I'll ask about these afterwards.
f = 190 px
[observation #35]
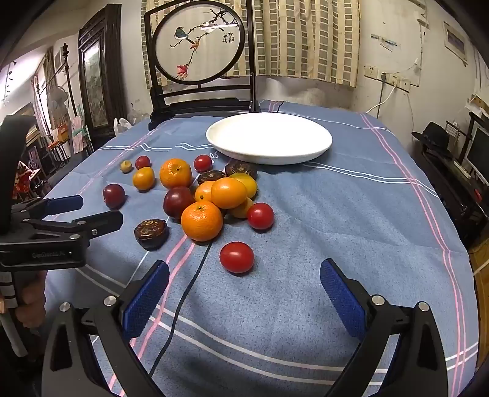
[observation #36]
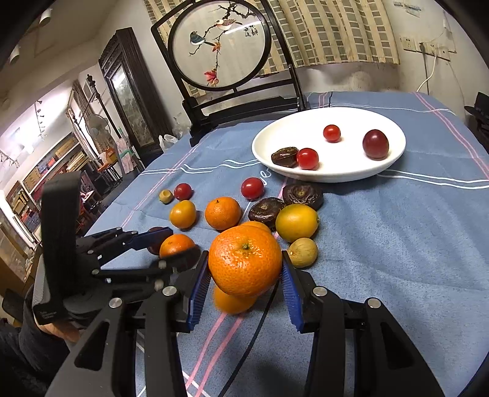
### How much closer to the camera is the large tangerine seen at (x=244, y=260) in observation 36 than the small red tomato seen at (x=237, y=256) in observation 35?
0.065 m

